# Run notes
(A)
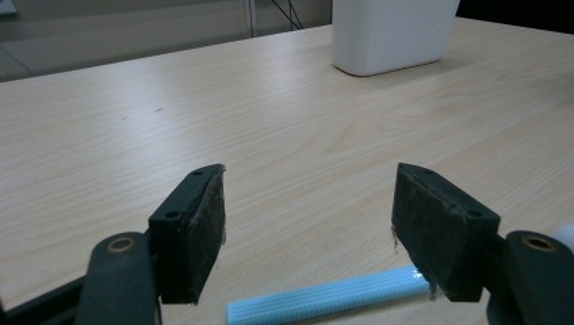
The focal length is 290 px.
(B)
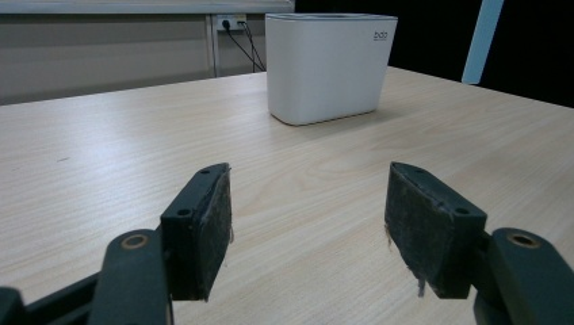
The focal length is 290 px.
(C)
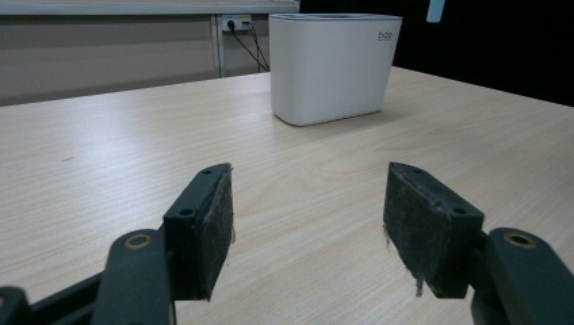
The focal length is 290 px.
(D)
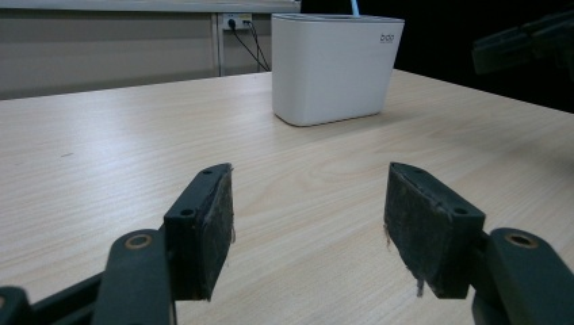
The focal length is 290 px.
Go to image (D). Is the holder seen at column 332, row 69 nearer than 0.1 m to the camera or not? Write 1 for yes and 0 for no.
0
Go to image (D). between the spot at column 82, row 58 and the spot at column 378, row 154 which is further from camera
The spot at column 82, row 58.
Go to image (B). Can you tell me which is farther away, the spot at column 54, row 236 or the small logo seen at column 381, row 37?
The small logo seen at column 381, row 37.
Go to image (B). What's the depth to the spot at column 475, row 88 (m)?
0.520 m.
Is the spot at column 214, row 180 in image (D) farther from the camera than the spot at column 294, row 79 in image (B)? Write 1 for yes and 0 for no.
0
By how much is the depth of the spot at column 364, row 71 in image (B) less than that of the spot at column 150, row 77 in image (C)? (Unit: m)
1.140 m.
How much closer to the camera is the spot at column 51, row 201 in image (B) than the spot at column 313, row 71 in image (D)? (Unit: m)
0.096 m.
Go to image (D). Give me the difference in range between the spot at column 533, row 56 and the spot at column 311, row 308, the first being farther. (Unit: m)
0.108 m.
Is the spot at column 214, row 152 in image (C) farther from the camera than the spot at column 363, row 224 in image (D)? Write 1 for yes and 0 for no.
1
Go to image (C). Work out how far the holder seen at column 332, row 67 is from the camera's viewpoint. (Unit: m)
0.311 m.
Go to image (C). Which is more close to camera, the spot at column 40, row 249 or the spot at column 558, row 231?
The spot at column 40, row 249.
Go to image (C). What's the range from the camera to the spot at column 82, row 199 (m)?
0.209 m.
